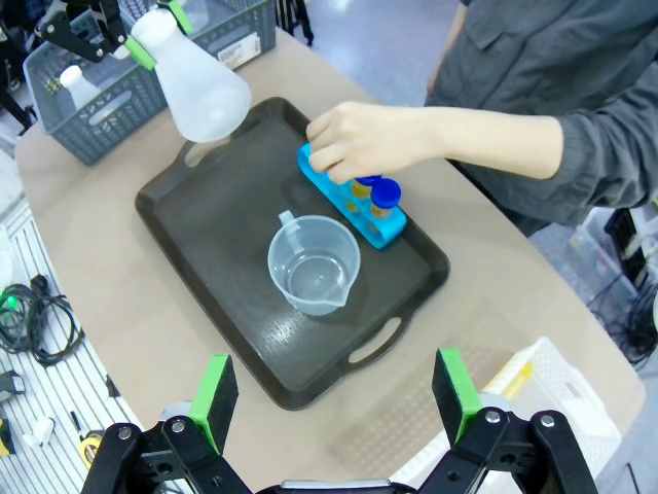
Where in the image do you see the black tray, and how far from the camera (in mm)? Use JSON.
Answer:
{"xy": [217, 227], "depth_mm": 514}

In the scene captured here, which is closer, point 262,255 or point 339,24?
point 262,255

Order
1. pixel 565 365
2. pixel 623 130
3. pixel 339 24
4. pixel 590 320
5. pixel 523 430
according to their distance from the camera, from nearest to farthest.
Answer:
pixel 523 430, pixel 623 130, pixel 565 365, pixel 590 320, pixel 339 24

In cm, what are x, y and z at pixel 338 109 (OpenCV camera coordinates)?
(0.9, -14.0, 34.5)

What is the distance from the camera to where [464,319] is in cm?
47.7

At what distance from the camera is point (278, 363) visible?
0.46m

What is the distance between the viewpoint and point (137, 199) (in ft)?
1.64

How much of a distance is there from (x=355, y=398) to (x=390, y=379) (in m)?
0.05

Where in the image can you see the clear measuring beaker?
(314, 266)

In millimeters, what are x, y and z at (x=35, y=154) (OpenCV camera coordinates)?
(-601, -203, 573)

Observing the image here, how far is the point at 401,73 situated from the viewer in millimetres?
1768

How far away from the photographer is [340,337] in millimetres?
469

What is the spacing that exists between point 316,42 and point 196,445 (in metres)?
2.15

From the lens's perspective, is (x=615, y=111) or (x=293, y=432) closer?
(x=615, y=111)

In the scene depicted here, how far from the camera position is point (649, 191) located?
33.1cm

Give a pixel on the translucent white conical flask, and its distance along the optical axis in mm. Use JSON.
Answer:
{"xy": [200, 86], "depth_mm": 297}

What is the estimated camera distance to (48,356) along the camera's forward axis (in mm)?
573

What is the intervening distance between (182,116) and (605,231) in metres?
1.64

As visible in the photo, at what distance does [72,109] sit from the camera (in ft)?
1.95

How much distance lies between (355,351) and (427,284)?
0.426 feet

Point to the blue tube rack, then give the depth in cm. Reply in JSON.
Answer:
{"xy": [350, 201], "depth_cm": 48.0}
